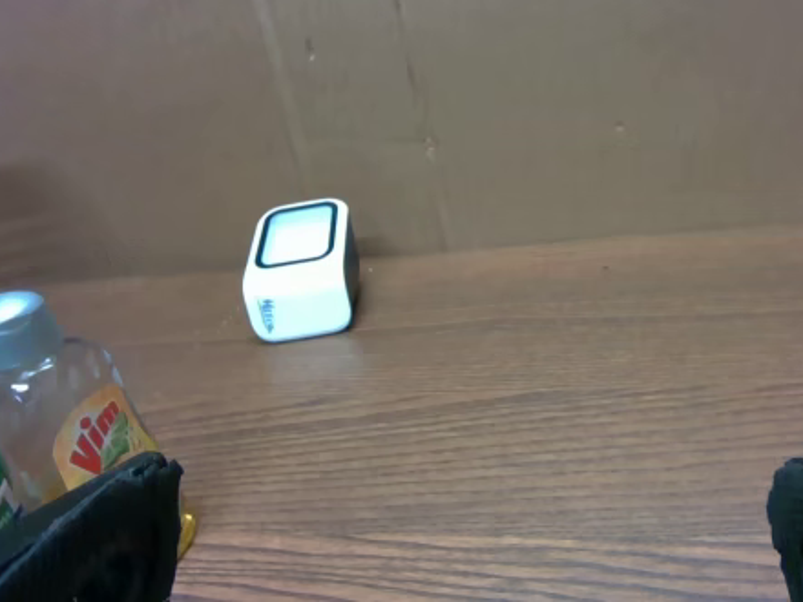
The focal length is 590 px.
- If a hand at the photo's centre retreats from the bottle at column 62, row 425, does it go left or right?
- right
- A person stands in front of the camera, facing it. Which of their hands, left or right, is farther from the bottle at column 62, row 425?
- left
